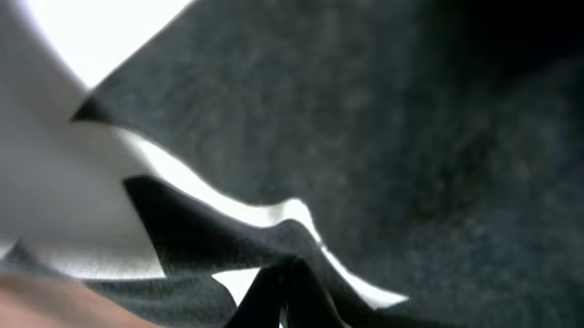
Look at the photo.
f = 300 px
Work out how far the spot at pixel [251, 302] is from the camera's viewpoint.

6.4 cm

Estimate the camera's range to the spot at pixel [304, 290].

6.9 cm

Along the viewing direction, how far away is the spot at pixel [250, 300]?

6.5 cm

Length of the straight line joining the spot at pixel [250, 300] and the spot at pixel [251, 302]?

0.1 cm

